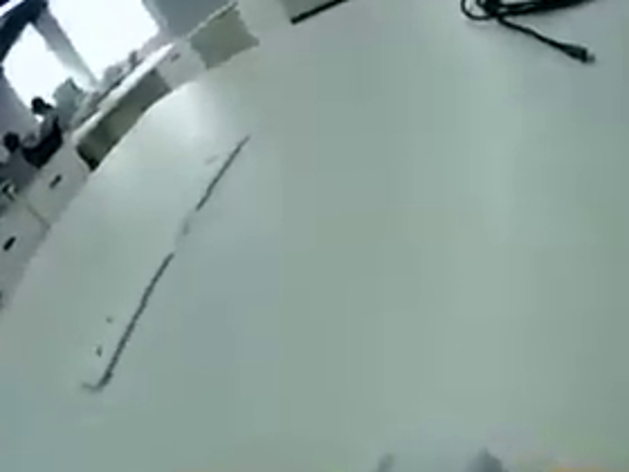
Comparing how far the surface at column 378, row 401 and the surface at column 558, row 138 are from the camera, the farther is the surface at column 558, row 138.
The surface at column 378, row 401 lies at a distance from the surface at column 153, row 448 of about 14.5 centimeters.
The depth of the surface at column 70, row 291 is 51.7 centimeters.
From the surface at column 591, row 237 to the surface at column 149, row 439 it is 26.0 centimeters.
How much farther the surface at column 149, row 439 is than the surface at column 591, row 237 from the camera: 7.5 centimeters.
